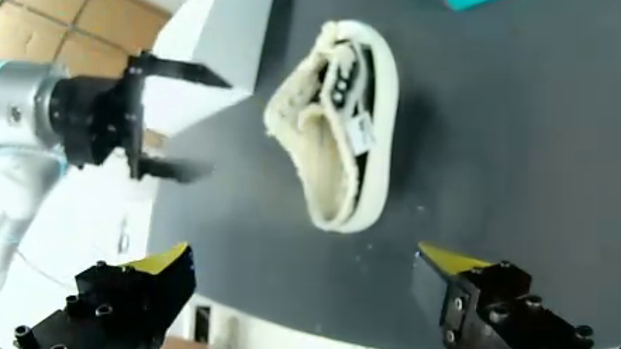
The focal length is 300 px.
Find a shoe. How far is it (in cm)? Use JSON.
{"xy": [330, 114], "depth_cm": 26.9}
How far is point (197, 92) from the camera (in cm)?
55.1
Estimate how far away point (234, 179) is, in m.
0.500
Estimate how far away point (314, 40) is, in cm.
47.3
